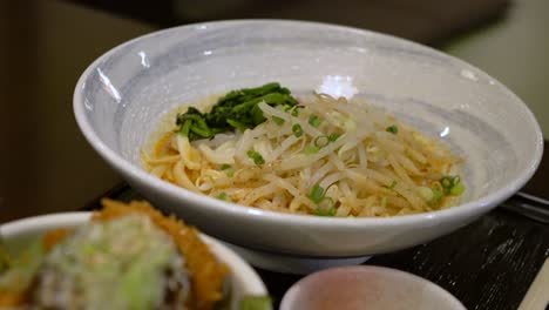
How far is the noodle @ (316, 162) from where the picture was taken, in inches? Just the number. 20.5
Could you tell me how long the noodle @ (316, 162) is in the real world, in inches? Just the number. 5.9
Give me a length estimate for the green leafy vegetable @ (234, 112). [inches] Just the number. 2.4
